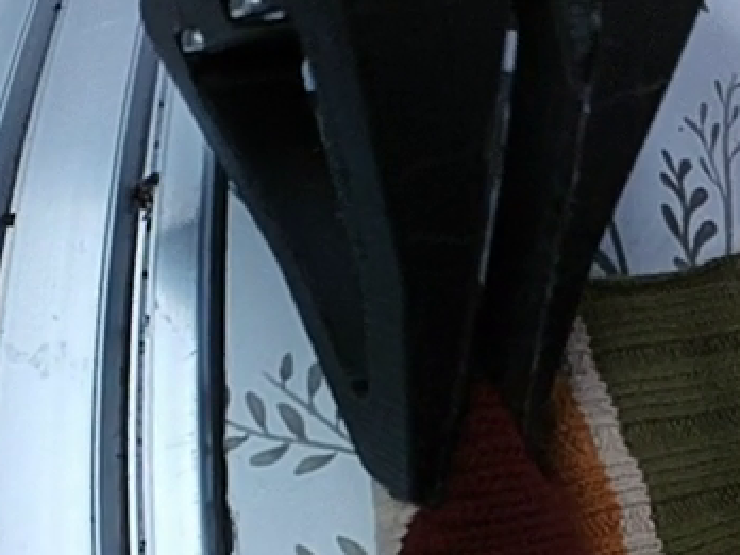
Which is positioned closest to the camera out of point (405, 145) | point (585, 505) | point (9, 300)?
point (405, 145)

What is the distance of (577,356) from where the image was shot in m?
0.108

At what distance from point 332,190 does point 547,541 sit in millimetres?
53

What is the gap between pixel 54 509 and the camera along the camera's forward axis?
10.7 centimetres

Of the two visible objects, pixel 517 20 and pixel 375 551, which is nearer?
pixel 517 20

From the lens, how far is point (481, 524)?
0.083 meters

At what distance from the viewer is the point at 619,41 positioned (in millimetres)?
69

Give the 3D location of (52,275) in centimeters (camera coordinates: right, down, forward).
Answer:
(-5.9, -0.1, 12.5)

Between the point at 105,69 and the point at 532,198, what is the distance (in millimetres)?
107

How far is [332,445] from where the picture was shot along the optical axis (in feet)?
0.369

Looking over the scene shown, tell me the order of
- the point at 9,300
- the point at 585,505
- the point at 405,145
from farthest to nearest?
the point at 9,300 > the point at 585,505 > the point at 405,145

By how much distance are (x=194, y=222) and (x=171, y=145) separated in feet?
0.061

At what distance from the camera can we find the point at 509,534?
0.271ft

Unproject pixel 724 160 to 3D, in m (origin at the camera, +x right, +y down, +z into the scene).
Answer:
(0.074, -0.025, 0.138)

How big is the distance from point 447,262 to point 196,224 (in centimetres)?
7.2

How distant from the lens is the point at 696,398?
10.3 cm

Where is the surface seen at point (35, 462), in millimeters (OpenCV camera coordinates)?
(-57, 30, 111)

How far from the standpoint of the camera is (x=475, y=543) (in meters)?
0.083

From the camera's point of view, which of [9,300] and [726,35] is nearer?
[9,300]

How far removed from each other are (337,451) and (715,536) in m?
0.060

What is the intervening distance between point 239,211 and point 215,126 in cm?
3.7

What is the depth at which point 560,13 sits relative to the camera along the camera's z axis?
0.231 feet

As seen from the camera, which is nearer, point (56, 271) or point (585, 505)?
point (585, 505)
